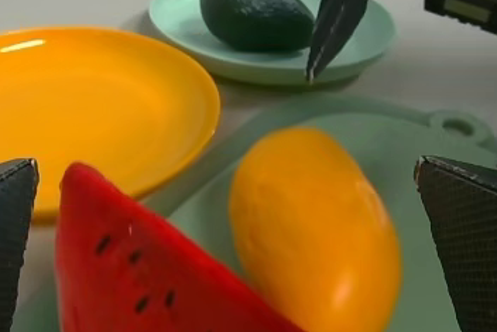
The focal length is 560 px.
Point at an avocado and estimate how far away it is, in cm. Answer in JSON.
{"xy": [249, 9], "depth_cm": 39.0}
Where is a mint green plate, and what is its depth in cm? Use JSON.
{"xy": [175, 16], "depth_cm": 46.9}
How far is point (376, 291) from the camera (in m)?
0.193
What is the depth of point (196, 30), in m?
0.448
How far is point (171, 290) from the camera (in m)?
0.157
